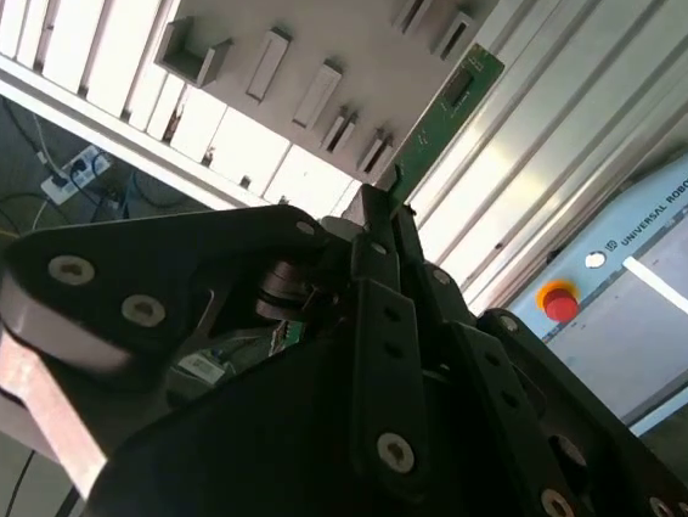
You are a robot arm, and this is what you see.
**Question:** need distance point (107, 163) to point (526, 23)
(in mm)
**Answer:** They're about 1267 millimeters apart.

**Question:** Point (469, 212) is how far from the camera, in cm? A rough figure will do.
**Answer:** That's 45 centimeters.

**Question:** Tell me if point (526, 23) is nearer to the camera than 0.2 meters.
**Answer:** no

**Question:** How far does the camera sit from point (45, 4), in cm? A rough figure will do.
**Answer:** It's about 38 centimeters away.

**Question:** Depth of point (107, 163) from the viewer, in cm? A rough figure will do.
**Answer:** Point (107, 163) sits about 134 centimeters away.

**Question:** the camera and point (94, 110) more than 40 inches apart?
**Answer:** no

